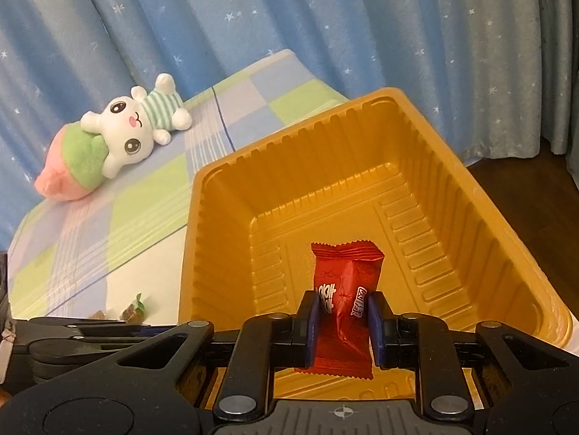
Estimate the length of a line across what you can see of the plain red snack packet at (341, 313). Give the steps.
Physical span ≈ 5.4 cm
Opposite edges: (336, 375), (348, 243)
Apparent span = √((348 − 336)² + (375 − 243)²) = 133 px
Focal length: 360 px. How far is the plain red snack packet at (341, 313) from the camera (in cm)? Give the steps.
Distance from the camera = focal length × physical span / apparent span = 360 × 5.4 / 133 = 14.6 cm
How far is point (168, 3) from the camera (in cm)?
63.5
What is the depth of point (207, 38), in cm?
68.8
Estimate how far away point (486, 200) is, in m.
0.204
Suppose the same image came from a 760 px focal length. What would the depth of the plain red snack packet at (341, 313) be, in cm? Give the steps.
Distance from the camera = focal length × physical span / apparent span = 760 × 5.4 / 133 = 30.9 cm
